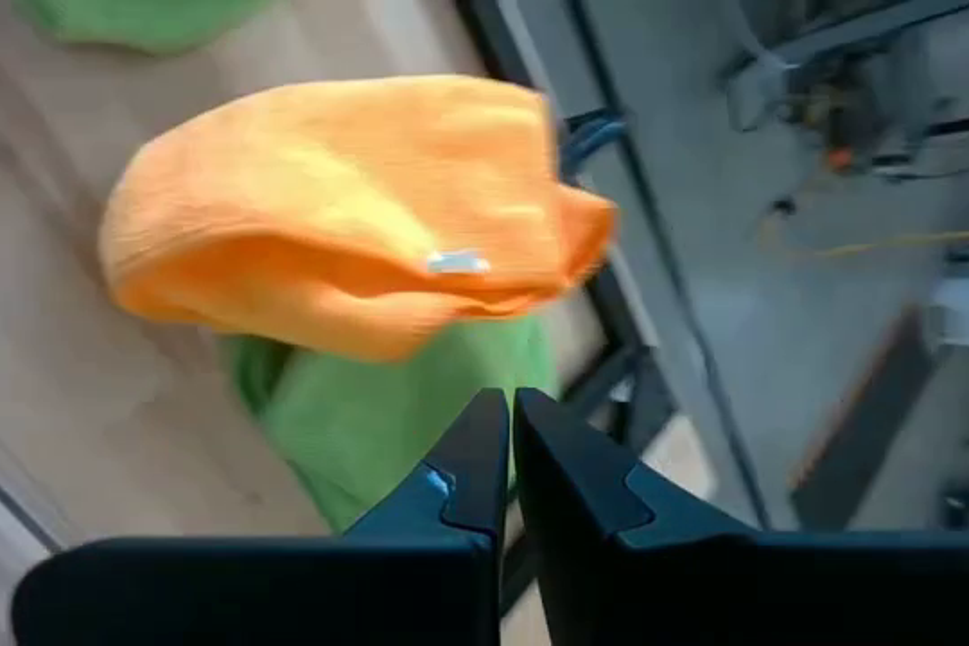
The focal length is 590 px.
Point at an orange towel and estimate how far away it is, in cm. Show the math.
Pixel: (349, 214)
Endpoints: (102, 236), (612, 205)
Size in pixels = √((612 - 102)² + (236 - 205)²) = 511 px
Real size ≈ 19.7 cm
Depth = focal length × real size / size in pixels = 590 × 19.7 / 511 = 22.7 cm
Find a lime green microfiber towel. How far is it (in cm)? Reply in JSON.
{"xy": [180, 26], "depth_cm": 23.9}
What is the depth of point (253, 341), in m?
0.262
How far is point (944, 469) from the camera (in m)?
3.303
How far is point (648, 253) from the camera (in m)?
1.781
